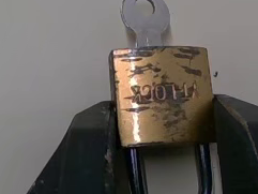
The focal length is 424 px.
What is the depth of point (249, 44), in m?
0.116
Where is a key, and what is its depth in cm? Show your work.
Location: (145, 16)
Edge pixels: (122, 20), (169, 16)
Size in the image = √((169 - 122)² + (20 - 16)²) = 47 px
True size ≈ 1.3 cm
Distance = focal length · true size / size in the image = 424 · 1.3 / 47 = 11.7 cm
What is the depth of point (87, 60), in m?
0.109
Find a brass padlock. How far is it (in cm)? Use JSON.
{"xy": [164, 98], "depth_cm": 9.9}
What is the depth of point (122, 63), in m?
0.102
